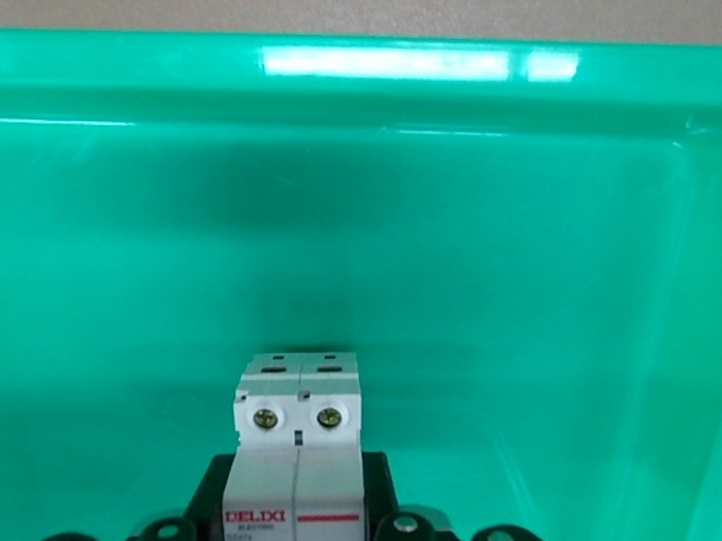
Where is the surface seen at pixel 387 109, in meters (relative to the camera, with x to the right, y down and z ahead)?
(0.008, -0.050, 0.167)

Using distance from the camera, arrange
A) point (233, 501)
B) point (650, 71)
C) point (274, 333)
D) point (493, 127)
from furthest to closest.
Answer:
point (274, 333) → point (493, 127) → point (650, 71) → point (233, 501)

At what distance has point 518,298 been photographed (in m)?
0.19

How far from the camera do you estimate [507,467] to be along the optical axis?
212 millimetres

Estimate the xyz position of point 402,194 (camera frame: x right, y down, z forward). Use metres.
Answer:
(0.014, -0.025, 0.181)

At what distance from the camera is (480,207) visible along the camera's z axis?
7.19 inches

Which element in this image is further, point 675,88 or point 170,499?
point 170,499

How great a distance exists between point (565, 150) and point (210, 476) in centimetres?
14.6

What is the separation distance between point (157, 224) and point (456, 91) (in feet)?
0.35

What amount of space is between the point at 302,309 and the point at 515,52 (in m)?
0.11

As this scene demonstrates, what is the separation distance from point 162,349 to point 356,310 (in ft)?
0.24

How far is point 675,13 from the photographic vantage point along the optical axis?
16.5cm

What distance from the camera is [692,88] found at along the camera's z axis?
15.2 centimetres

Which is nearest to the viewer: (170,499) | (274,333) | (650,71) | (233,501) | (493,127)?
(233,501)

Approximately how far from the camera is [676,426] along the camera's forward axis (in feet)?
0.62

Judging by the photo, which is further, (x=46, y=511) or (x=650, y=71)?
(x=46, y=511)

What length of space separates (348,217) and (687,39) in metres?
0.12

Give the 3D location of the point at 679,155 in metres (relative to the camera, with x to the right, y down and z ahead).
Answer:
(0.101, -0.037, 0.176)

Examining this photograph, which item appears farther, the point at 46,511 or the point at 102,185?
the point at 46,511

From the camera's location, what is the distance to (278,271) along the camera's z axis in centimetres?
18.9

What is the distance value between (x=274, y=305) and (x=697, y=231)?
0.14m

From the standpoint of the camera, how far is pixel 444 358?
198mm

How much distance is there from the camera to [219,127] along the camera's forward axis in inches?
6.87
